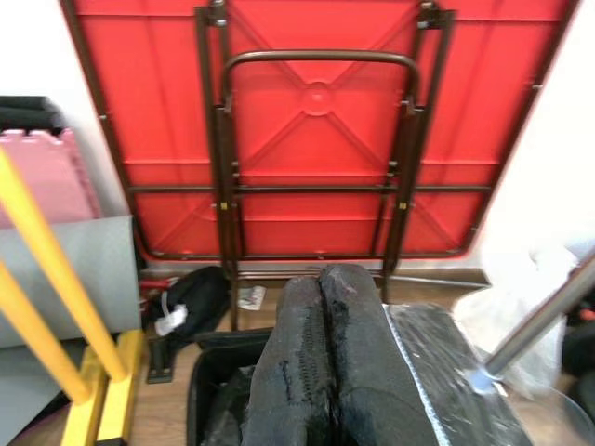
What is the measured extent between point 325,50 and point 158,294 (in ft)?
2.572

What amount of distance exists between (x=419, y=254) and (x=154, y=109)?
72.6 cm

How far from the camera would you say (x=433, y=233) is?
3.194ft

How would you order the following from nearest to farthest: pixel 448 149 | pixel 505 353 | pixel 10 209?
1. pixel 505 353
2. pixel 10 209
3. pixel 448 149

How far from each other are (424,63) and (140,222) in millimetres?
705

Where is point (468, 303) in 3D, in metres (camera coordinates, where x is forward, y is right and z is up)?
(0.992, 0.435, -0.208)

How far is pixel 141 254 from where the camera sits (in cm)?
95.7

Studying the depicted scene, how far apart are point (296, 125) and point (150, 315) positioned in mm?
665

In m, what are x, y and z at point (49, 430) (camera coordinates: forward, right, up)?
(0.865, -0.577, -0.472)

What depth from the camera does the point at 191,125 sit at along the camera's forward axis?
0.756 m

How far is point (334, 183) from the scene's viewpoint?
853 mm

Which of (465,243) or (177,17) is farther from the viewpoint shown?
(465,243)

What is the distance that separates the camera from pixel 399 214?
835 mm

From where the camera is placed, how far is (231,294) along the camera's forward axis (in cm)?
94.5

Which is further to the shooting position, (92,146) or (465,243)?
(465,243)

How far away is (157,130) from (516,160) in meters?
0.840

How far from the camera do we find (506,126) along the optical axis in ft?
2.611

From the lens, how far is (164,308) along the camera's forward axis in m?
1.014

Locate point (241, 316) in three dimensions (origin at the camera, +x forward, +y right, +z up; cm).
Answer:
(107.7, -17.3, -26.3)

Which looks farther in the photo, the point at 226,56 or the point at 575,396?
the point at 575,396

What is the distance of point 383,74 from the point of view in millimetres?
702

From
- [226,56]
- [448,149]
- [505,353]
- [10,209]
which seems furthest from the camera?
[448,149]

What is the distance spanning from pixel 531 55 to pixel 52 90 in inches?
37.13
